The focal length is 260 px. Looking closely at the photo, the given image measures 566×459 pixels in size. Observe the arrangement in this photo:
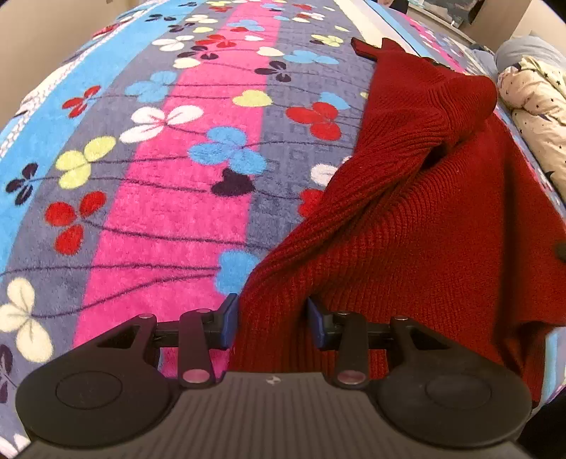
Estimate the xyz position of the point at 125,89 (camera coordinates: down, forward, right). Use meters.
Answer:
(-0.185, 0.253, -0.189)

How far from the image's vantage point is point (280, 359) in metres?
0.140

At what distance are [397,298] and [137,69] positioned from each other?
0.409 metres

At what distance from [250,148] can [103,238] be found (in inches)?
5.97

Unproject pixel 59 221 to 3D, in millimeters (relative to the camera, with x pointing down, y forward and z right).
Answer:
(-13, 167, -182)

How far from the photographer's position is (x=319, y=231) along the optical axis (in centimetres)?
15.5

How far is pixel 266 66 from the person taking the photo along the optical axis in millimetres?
322

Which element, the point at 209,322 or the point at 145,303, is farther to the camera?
the point at 145,303

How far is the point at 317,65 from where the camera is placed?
0.349 m

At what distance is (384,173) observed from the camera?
0.566 feet

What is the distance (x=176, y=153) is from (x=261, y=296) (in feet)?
0.508

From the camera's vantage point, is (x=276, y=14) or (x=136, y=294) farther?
(x=276, y=14)

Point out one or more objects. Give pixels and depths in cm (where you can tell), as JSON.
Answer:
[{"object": "star-print quilt", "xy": [533, 105]}, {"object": "big flowered blanket", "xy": [169, 197], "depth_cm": 19.8}, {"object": "red knit sweater", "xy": [424, 230], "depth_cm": 17.2}]

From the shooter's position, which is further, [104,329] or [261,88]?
[261,88]

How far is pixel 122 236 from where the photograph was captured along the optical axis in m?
0.176

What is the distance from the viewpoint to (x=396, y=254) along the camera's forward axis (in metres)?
0.164

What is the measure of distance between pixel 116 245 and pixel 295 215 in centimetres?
14.4

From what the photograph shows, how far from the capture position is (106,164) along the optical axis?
20.1cm
